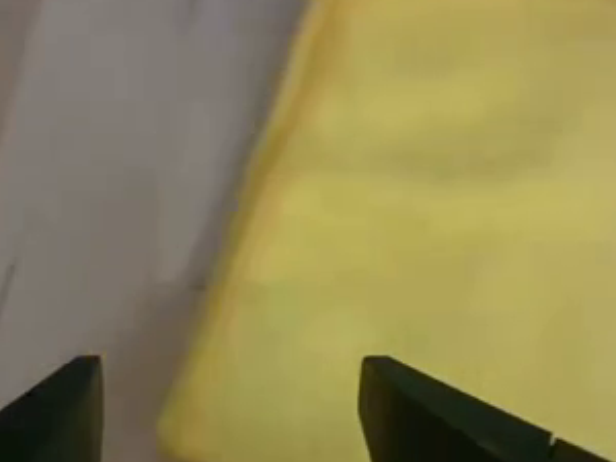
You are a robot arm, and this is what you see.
the surface at column 430, row 140 or the surface at column 148, row 407 nearer to camera
=> the surface at column 148, row 407
How far off is the surface at column 148, row 407 from the surface at column 315, row 58? I need it in mm.
=> 117mm
What's the distance to the surface at column 265, row 99 from the camera position? I need it in mm.
=> 199mm
Please compare the surface at column 1, row 424 and the surface at column 315, row 58 and say which is nearer to the camera.
=> the surface at column 1, row 424
Say the depth of the surface at column 575, row 370. I need it in mm.
=> 184mm
